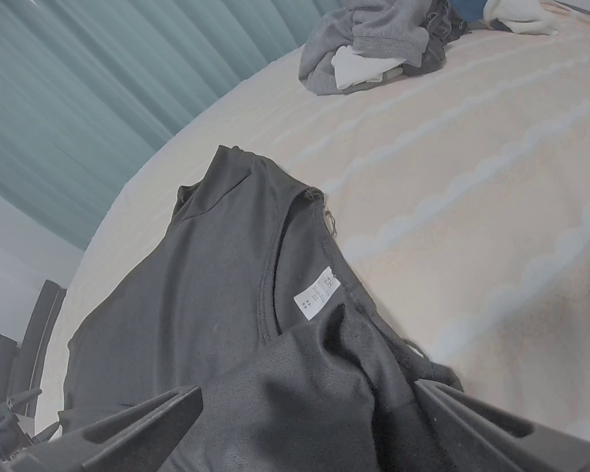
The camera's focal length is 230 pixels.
### how far away is the point at (x=497, y=289) from the camera in this shot
(Unit: cm) A rough figure will do.
9

### Between the point at (x=107, y=207) and the point at (x=149, y=226), what's closest to the camera?
point at (x=149, y=226)

### What is the true 3D distance from the point at (x=255, y=100) to the point at (x=149, y=226)? (Unit: cm) A rough figure will do.
41

### does the point at (x=297, y=89) sit closer to the lens than the point at (x=153, y=124) does
(yes/no)
yes

### How far away from the viewer does the point at (x=255, y=100) sit? (Unit: cm) A rough figure will do.
57

### Give the depth of the point at (x=157, y=329) relative to the camera. (Unit: cm) A rough figure will do.
20

### If you measured straight from the point at (x=153, y=124) to the point at (x=157, y=329) with a ruler, what would you get? (Unit: cm) A rough figure will do.
162

